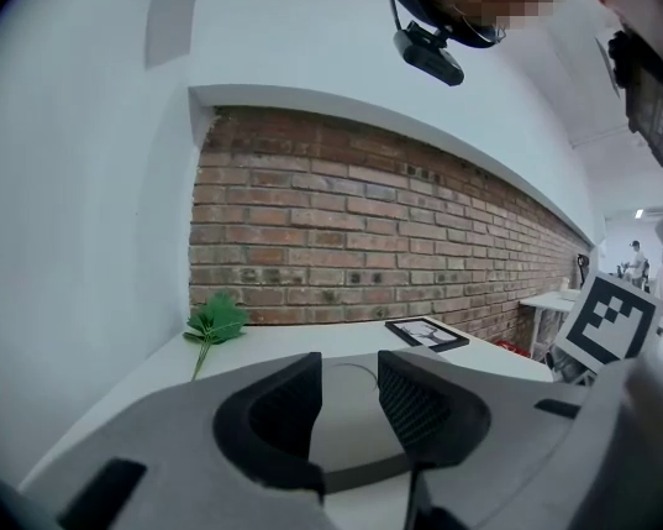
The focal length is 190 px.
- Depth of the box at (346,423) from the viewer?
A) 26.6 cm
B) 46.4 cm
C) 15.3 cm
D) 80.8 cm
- C) 15.3 cm
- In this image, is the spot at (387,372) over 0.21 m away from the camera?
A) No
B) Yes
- A) No
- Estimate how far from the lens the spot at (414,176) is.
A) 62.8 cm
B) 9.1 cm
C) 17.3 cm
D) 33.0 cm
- A) 62.8 cm
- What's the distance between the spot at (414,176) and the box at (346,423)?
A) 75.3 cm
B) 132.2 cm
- A) 75.3 cm
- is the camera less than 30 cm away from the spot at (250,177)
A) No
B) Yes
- A) No
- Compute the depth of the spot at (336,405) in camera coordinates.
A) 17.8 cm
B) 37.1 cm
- A) 17.8 cm
